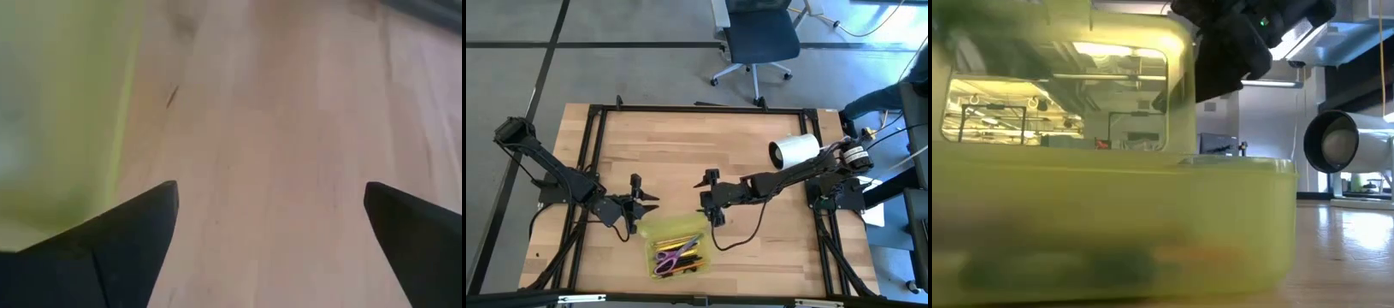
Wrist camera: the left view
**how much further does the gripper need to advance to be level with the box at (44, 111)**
Looks like 109 mm.

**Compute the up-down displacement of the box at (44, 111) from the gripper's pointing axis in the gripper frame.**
I'd say 12 mm up.

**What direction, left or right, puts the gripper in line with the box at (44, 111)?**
Left, no doubt.

